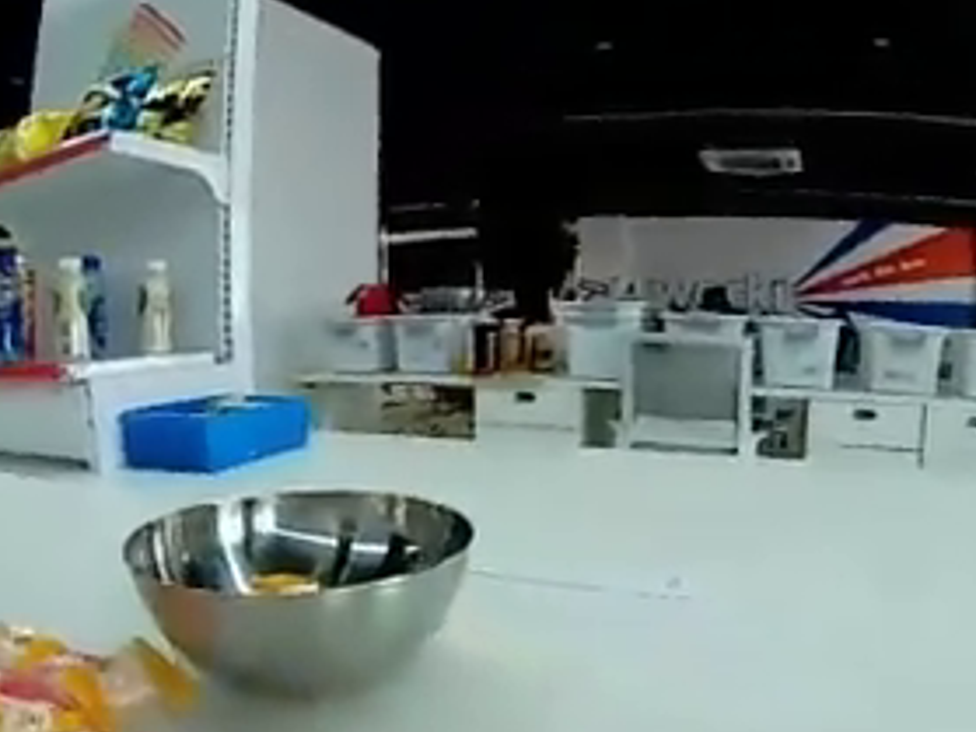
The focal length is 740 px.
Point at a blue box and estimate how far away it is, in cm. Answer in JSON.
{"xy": [225, 432], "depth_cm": 105.6}
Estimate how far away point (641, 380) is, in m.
2.462
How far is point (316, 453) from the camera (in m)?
1.185
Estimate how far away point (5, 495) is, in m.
0.899
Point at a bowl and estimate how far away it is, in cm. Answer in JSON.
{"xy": [278, 555], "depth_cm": 48.0}
